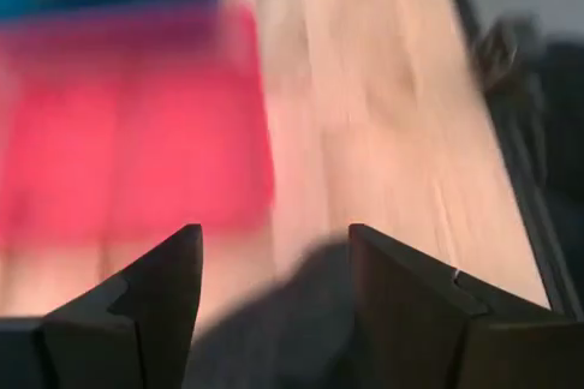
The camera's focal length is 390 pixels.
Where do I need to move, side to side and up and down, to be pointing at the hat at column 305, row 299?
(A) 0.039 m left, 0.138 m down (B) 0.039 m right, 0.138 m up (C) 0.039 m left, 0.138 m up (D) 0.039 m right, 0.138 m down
(D)
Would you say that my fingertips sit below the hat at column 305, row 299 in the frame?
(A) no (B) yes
(A)
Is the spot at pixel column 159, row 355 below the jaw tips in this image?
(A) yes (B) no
(A)
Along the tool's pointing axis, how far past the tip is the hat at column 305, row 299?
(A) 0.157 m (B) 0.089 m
(A)
